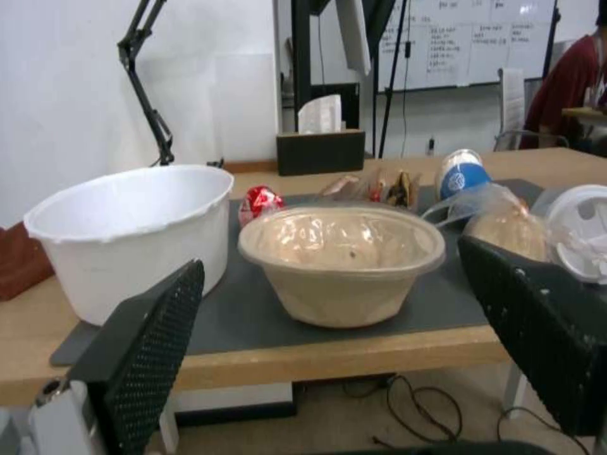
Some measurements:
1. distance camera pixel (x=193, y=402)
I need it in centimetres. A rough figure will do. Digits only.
112
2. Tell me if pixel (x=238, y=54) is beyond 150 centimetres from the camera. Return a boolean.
False
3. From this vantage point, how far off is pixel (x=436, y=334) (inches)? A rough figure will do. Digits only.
12
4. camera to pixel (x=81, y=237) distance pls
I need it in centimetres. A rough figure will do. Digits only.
28
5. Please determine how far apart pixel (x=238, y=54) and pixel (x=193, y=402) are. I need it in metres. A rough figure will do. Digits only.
0.91
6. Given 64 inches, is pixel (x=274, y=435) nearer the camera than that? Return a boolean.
True
